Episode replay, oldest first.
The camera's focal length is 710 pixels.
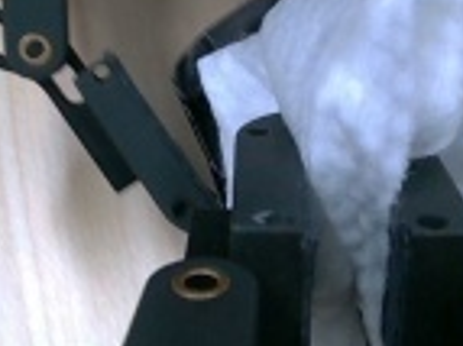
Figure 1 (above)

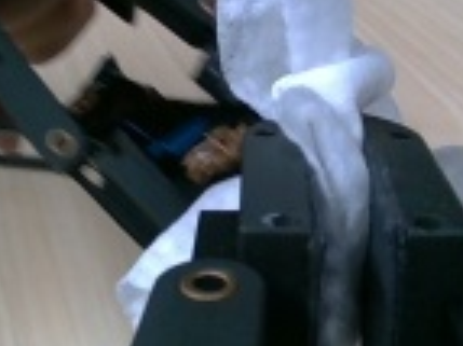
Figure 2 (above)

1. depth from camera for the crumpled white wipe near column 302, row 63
3.8 in
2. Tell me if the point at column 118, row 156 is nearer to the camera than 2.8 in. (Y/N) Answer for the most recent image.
N
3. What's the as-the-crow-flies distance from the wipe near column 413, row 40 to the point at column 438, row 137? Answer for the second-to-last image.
0.5 in
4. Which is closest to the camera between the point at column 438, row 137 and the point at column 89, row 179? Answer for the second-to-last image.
the point at column 438, row 137
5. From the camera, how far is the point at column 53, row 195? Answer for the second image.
11.9 in
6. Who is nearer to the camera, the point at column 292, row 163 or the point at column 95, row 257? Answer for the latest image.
the point at column 292, row 163
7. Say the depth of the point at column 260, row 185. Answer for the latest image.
3.3 in
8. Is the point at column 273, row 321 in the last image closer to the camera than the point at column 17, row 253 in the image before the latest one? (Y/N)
Y
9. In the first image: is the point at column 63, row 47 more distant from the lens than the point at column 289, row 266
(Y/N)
Y
